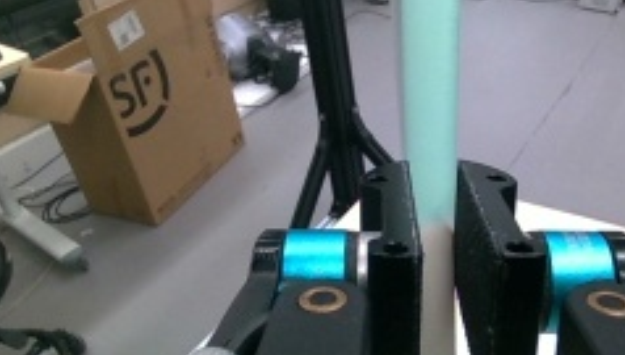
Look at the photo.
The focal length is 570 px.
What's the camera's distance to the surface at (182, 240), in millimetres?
About 1760 mm.
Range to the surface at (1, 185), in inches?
About 72.1 in.
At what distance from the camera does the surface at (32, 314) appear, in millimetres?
About 1598 mm.
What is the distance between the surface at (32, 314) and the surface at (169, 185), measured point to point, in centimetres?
About 52.2 cm.
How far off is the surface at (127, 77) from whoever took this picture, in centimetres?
About 164.5 cm.
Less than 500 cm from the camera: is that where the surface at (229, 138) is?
Yep.
